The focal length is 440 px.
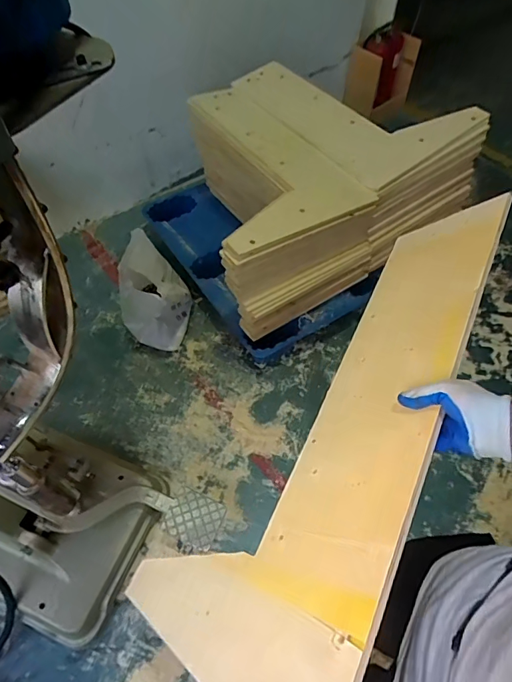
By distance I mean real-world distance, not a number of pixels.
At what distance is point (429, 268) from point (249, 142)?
39.46 inches

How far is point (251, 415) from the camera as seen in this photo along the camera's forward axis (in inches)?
63.55

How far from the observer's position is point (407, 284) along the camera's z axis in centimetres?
74.9

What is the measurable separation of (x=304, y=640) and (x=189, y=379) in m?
1.274

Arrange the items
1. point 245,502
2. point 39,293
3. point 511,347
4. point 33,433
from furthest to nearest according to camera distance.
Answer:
point 511,347, point 245,502, point 33,433, point 39,293

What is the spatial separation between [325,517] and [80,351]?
148.1 centimetres

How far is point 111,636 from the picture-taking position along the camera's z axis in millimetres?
1236

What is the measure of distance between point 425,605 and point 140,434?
3.966 feet

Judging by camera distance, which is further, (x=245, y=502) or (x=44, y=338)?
(x=245, y=502)

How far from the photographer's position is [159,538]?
4.520 ft

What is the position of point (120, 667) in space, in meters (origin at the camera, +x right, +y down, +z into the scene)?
(-0.369, 0.890, 1.196)

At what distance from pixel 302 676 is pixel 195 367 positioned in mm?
1315

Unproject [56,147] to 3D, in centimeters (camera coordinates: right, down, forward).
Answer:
(-85.2, -82.6, 187.5)

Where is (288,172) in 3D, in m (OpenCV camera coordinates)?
(0.106, -0.554, 1.442)

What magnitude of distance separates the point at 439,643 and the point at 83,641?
1118mm

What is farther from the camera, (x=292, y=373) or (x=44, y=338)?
(x=292, y=373)

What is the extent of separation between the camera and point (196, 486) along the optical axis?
1457 mm

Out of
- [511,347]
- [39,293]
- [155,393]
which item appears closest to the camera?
[39,293]

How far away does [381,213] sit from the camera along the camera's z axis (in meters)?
1.534

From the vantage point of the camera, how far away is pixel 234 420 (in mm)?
1601

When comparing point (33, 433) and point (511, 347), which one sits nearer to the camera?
point (33, 433)

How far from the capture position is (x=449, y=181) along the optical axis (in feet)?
6.045

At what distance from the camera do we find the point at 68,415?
162.3 centimetres
